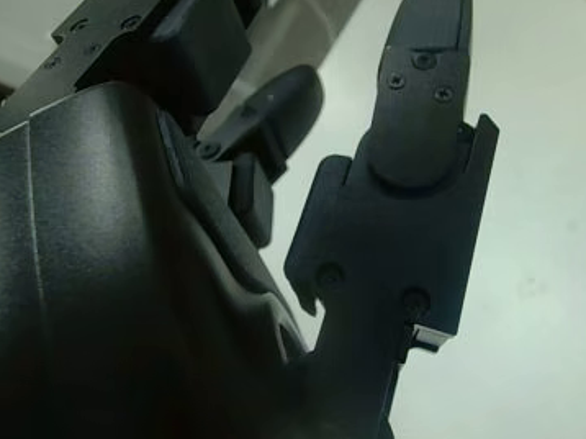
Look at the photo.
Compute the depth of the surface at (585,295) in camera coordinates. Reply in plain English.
Measured from the camera, the surface at (585,295) is 24.2 centimetres away.
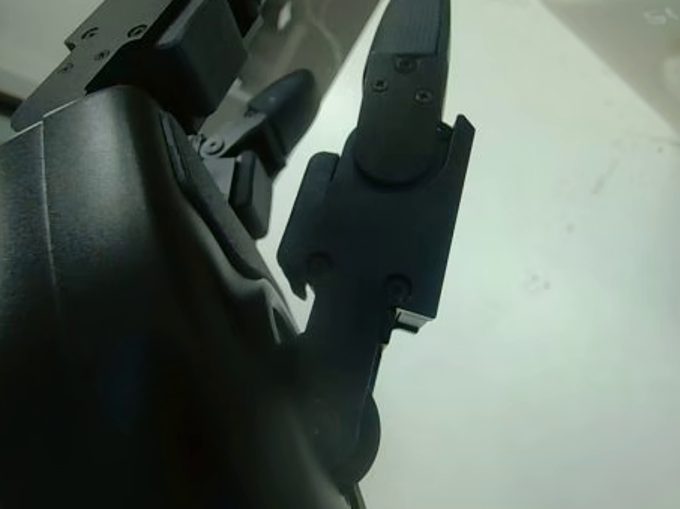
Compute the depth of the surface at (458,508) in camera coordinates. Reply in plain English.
Measured from the camera, the surface at (458,508) is 29.6 centimetres away.
